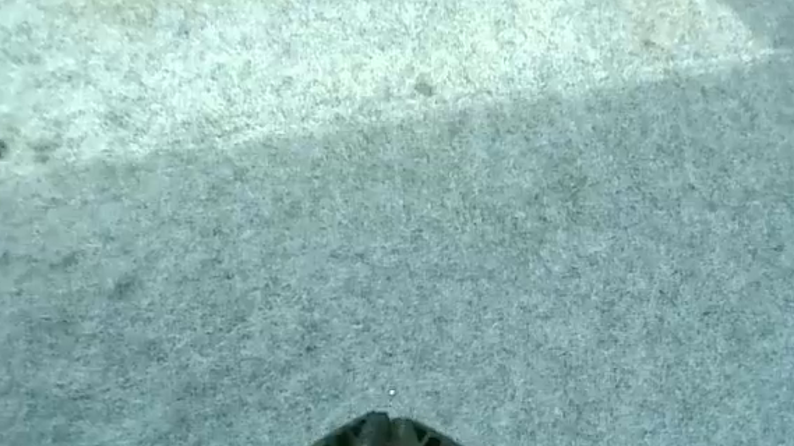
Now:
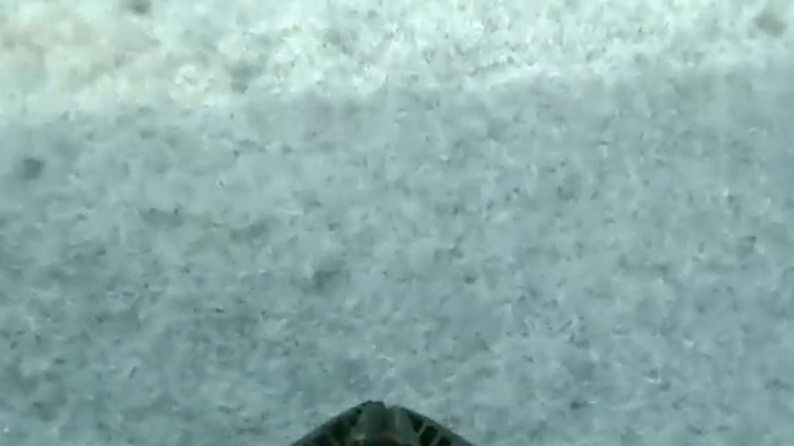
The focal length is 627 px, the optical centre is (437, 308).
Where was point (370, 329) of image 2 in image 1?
[161, 319]
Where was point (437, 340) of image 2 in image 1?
[211, 320]
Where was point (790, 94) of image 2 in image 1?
[440, 131]
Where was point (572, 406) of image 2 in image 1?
[307, 350]
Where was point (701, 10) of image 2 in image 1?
[378, 77]
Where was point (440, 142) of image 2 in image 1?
[199, 185]
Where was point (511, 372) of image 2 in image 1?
[264, 334]
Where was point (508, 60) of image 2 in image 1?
[244, 122]
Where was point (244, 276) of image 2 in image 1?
[63, 294]
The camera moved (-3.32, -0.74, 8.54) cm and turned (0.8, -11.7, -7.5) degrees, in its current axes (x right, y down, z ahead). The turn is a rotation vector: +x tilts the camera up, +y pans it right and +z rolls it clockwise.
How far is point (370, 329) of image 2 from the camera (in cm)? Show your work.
In image 1: (161, 319)
Lens distortion: small
With the camera's turn undone = (161, 319) rotated by (-0.8, 11.7, 7.5) degrees = (303, 301)
Parallax in x = 303 − 370 = -67 px
Pixels from centre = 303 − 437 = -134 px
Depth = (focal length × move right − pixels from centre × move ahead) ÷ parallax = (627 × (-3.32) − (-134) × 8.54) ÷ (-67) = (-2081.64 − (-1144.36)) ÷ (-67) = -937.28 ÷ (-67) = 14.0 cm
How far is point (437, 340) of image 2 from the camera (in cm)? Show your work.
In image 1: (211, 320)
Lens distortion: small
With the camera's turn undone = (211, 320) rotated by (-0.8, 11.7, 7.5) degrees = (347, 308)
Parallax in x = 347 − 437 = -90 px
Pixels from centre = 347 − 437 = -90 px
Depth = (focal length × move right − pixels from centre × move ahead) ÷ parallax = (627 × (-3.32) − (-90) × 8.54) ÷ (-90) = (-2081.64 − (-768.6)) ÷ (-90) = -1313.04 ÷ (-90) = 14.6 cm
